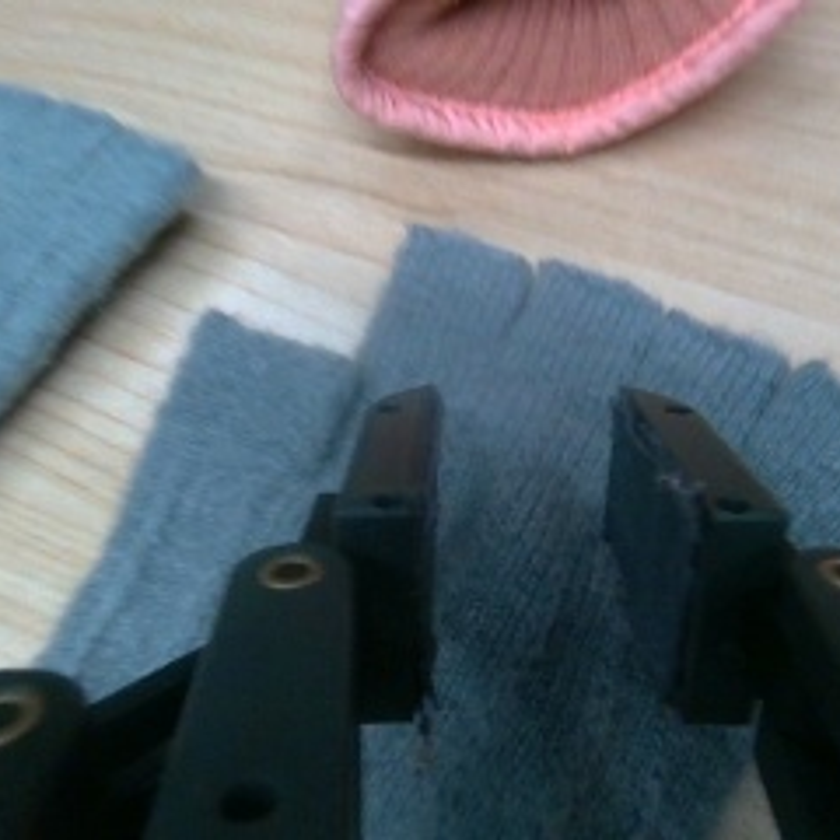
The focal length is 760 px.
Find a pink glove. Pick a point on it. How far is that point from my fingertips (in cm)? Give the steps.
Where the fingertips would meet: pixel (510, 463), depth ≈ 11.2 cm
Pink glove: pixel (509, 78), depth ≈ 14.9 cm
Forward = object depth − fingertip depth = 14.9 − 11.2 = 3.7 cm
Right of the fingertips ≈ 0.3 cm
Down from the fingertips ≈ -7.3 cm
Total distance = √(forward² + right² + down²) = √(3.7² + 0.3² + (-7.3)²) = 8.2 cm
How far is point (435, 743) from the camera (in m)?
0.087
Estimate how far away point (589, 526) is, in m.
0.099
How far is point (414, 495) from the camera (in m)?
0.073
